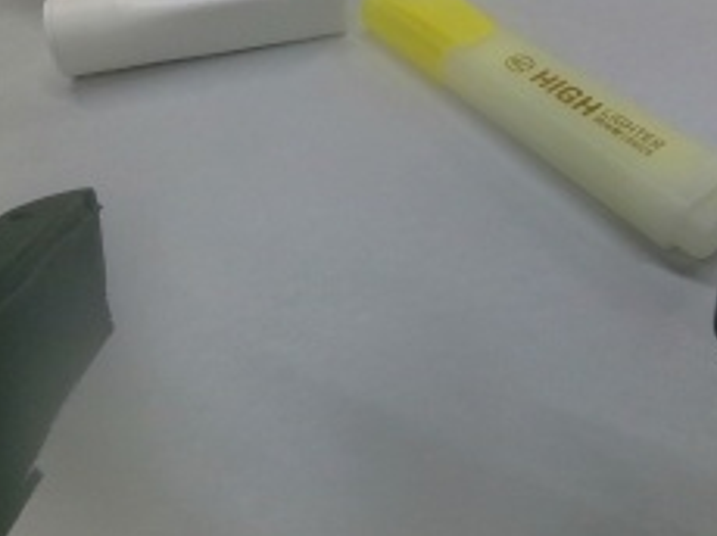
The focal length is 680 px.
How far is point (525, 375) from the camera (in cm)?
13.0
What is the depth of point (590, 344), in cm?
13.3
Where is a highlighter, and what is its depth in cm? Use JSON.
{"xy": [653, 176], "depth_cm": 14.4}
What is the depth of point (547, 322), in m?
0.14
